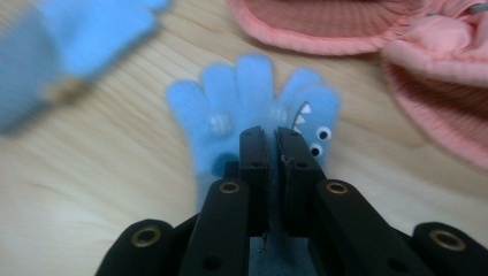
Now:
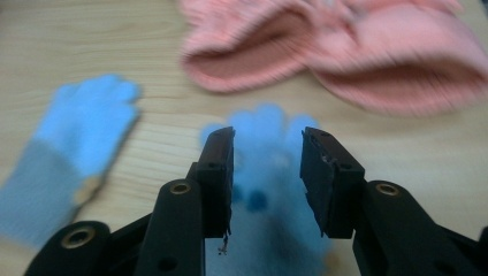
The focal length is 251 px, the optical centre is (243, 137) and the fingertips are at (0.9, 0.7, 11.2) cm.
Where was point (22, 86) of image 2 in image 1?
out of view
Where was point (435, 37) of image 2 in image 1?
out of view
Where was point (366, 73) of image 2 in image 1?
[465, 88]
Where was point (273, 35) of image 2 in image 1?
out of view
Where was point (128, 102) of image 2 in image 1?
[152, 11]
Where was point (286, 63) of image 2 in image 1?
[355, 37]
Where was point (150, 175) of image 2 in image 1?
[137, 103]
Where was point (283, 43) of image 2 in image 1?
[365, 8]
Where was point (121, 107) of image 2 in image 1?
[142, 13]
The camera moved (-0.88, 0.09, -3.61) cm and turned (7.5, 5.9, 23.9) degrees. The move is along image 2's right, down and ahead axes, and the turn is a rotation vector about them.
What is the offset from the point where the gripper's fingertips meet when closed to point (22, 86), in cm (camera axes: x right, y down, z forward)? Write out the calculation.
Match in image 1: out of view, so can't triangulate
Depth by eye ≈ 23.3 cm
Right of the camera ≈ -20.7 cm
Down from the camera ≈ -4.8 cm
From the fingertips = (right, down, depth) - fingertips = (-20.7, -4.8, 23.3) - (0.9, 0.7, 11.2) = (-21.6, -5.5, 12.1) cm
Between the fingers? no
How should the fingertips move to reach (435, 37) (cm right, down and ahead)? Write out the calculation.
Match in image 1: out of view, so can't triangulate
Depth by eye ≈ 12.6 cm
Right of the camera = (x - centre x) · depth / focal length = (435 - 243) · 12.6 / 251 = 9.6 cm
Down from the camera = (y - centre y) · depth / focal length = (37 - 137) · 12.6 / 251 = -5.0 cm
From the fingertips = (right, down, depth) - fingertips = (9.6, -5.0, 12.6) - (0.9, 0.7, 11.2) = (8.7, -5.7, 1.4) cm
Between the fingers? no
